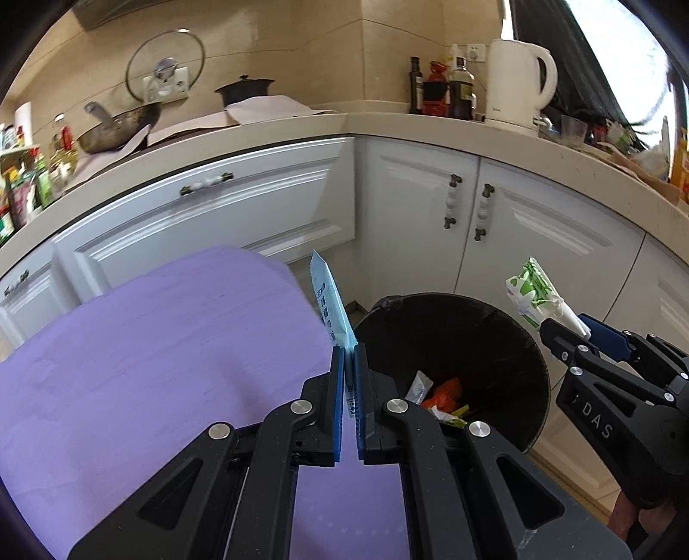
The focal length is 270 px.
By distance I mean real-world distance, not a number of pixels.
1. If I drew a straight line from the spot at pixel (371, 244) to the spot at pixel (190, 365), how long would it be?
671 mm.
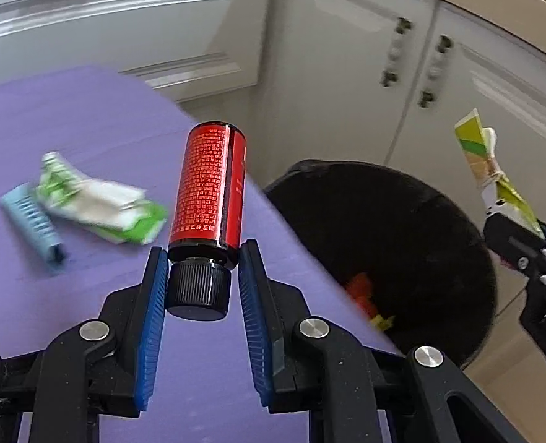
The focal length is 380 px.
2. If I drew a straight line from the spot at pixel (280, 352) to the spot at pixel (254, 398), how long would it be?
106 mm.
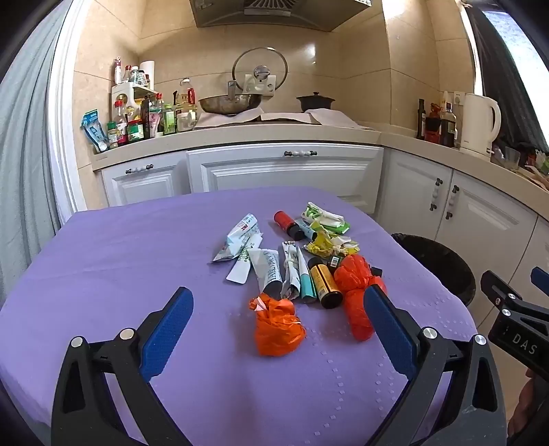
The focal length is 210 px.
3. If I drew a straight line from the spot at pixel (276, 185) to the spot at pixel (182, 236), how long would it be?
469 mm.
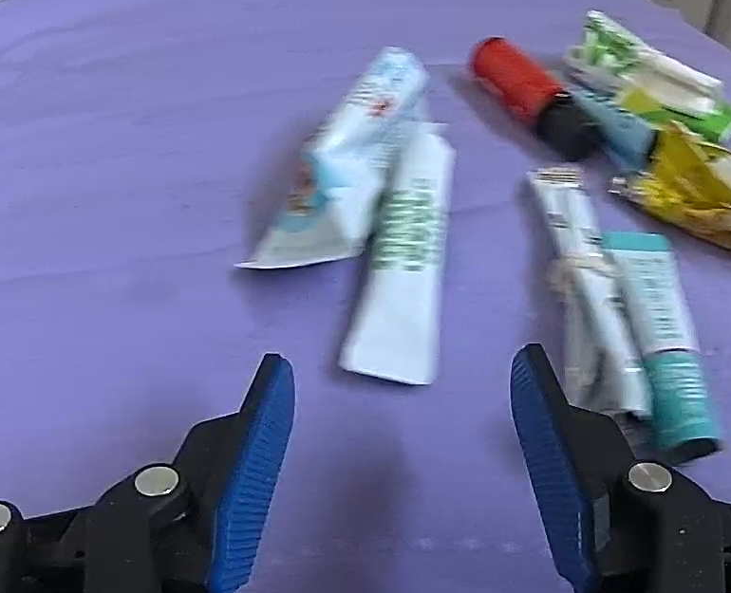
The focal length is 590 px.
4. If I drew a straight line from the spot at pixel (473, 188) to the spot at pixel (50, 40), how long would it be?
277 mm.
